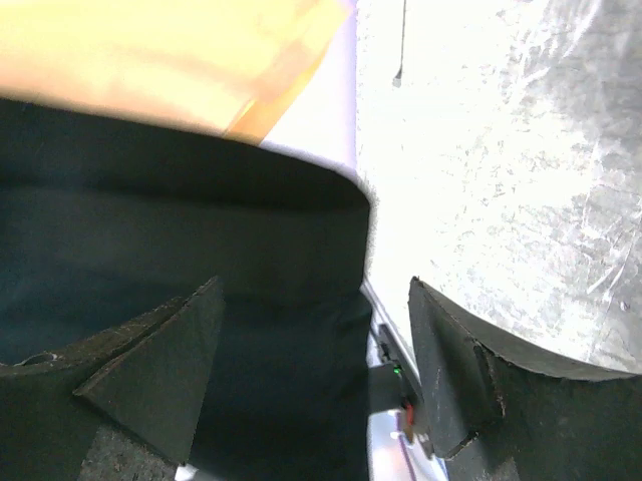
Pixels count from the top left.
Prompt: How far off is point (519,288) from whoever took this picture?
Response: 29.6cm

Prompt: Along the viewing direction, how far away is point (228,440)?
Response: 18.1cm

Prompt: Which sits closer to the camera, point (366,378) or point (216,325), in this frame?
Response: point (216,325)

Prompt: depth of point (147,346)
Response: 8.8cm

